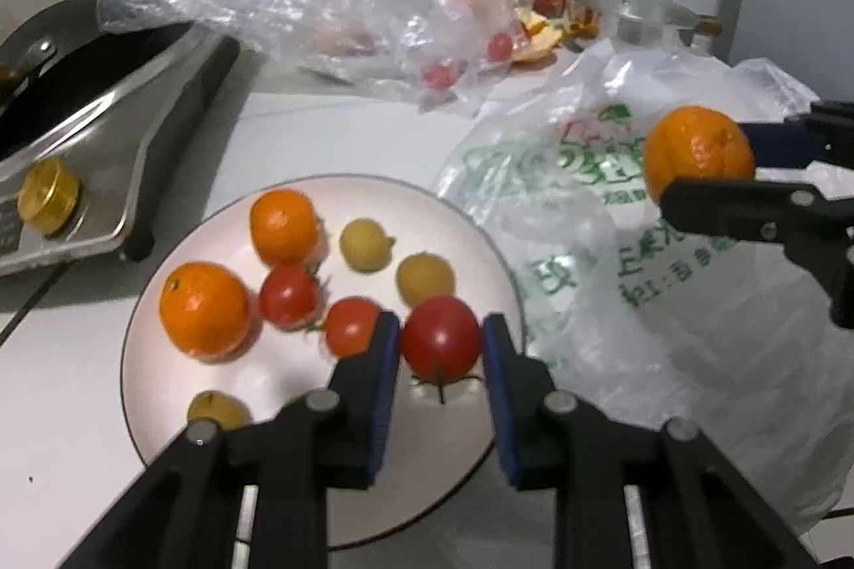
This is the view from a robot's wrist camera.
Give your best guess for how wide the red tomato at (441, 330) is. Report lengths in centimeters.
About 2.4 centimeters
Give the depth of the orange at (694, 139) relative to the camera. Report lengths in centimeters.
About 11.0 centimeters
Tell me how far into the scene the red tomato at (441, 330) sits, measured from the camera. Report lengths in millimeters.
About 114 millimeters
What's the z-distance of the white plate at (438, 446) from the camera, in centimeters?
About 13.0 centimeters
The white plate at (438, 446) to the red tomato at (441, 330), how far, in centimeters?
About 5.1 centimeters
